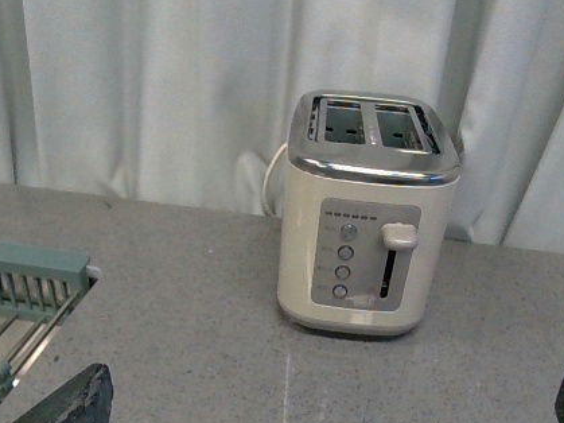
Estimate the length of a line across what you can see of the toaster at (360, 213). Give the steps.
Actual size ≈ 14.4 cm
Edge pixels: (282, 208), (448, 219)
Size in the image = √((448 - 282)² + (219 - 208)²) = 166 px
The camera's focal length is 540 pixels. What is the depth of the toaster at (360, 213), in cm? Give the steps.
Distance = focal length · actual size / size in the image = 540 · 14.4 / 166 = 46.8 cm
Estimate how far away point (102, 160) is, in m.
0.75
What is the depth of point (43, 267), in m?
0.62
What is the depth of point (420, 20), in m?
0.59
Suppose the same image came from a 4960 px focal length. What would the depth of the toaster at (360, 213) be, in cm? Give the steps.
Distance = focal length · actual size / size in the image = 4960 · 14.4 / 166 = 430.3 cm
